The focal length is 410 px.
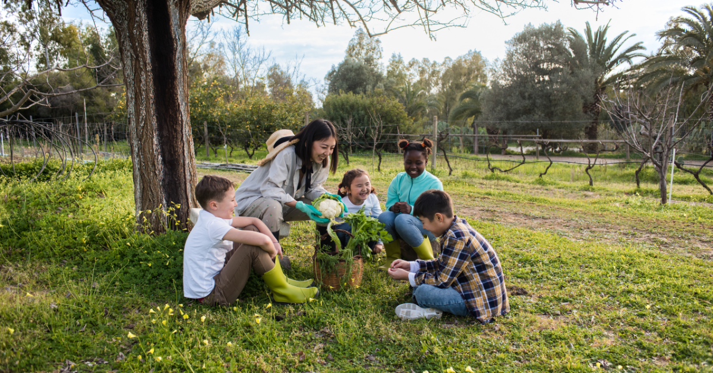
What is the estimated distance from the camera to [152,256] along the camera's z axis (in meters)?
3.49

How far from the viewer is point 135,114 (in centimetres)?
391

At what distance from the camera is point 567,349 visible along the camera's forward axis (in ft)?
8.01

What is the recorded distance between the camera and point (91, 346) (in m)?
2.39

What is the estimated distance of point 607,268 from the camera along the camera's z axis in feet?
12.4

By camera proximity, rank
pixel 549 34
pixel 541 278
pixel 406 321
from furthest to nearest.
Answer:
pixel 549 34 → pixel 541 278 → pixel 406 321

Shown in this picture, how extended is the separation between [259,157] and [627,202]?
1371cm

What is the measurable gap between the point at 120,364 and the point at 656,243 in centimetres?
539

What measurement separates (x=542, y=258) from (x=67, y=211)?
5193mm

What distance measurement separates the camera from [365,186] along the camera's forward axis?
12.6 ft

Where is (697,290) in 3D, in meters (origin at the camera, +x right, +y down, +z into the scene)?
(2.65, 0.81, 3.20)

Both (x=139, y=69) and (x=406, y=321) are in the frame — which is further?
(x=139, y=69)

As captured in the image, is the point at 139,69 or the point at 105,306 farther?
the point at 139,69

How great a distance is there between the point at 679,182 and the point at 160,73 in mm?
12716

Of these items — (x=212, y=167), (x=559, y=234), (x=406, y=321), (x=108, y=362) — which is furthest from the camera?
(x=212, y=167)

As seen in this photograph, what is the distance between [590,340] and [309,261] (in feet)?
7.93

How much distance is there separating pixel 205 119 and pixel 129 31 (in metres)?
13.8

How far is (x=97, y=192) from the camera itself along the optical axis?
5.81 metres

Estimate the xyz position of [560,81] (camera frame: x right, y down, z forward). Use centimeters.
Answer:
(1104, -572, 2236)

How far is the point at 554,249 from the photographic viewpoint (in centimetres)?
444

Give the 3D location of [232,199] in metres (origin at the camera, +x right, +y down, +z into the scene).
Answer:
(-0.88, 0.09, 2.92)

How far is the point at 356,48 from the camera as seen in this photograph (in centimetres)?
3547

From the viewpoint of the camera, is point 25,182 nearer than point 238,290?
No
